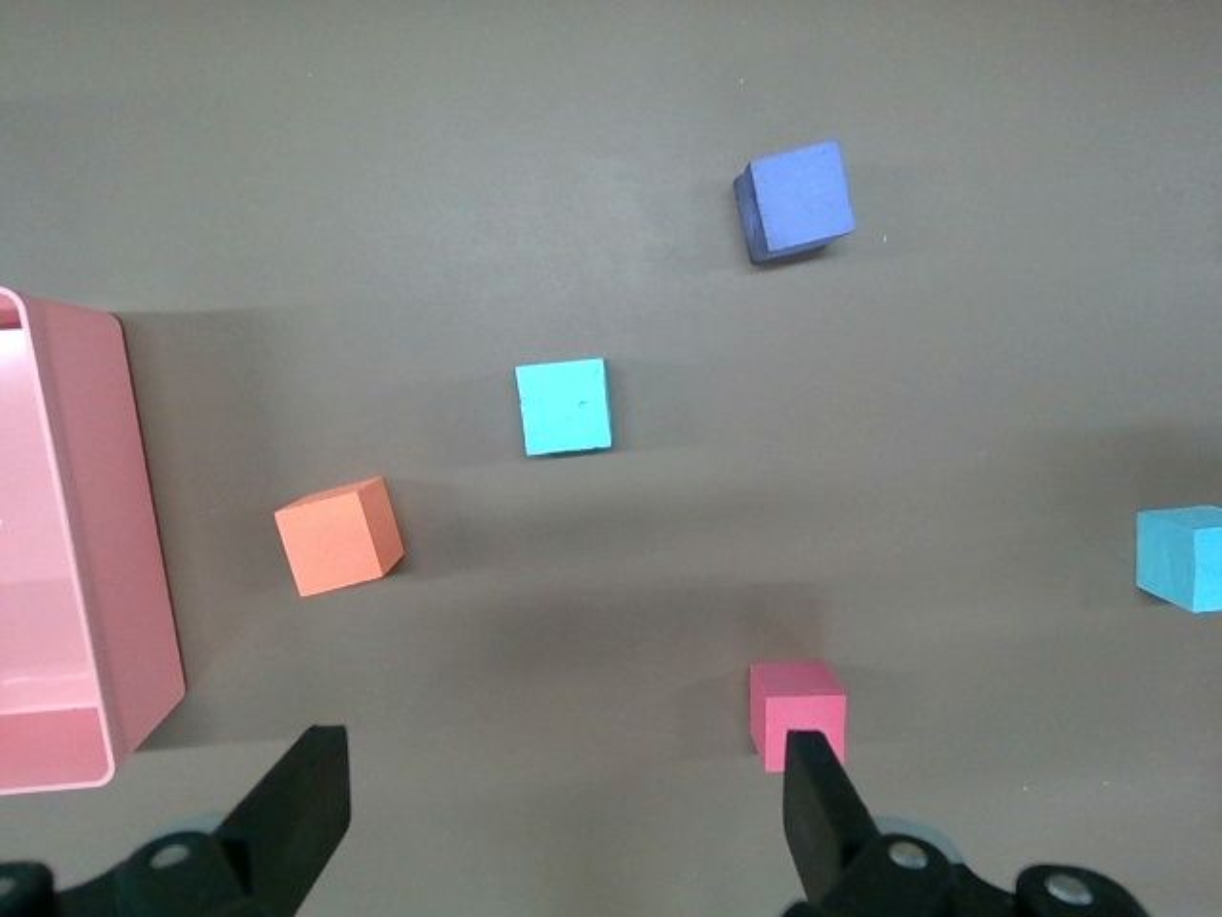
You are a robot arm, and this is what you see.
Operator: Splitting the image with a vertical line between the free block located at 795,696 and the orange block located at 340,539, is the orange block located at 340,539 in the right or left part?
Robot: Left
Operator: Trimming the picture strip by strip from its bottom, does the free block located at 795,696 survive longer than the orange block located at 340,539?
Robot: No
Operator: If the photo were rotated 180 degrees, would the orange block located at 340,539 be to the left or right of the free block located at 795,696?
Robot: Right
Operator: If you convert top-origin pixel y to y-up coordinates using y' = height - y, which has the larger y', the free block located at 795,696 or the orange block located at 340,539?
Robot: The orange block
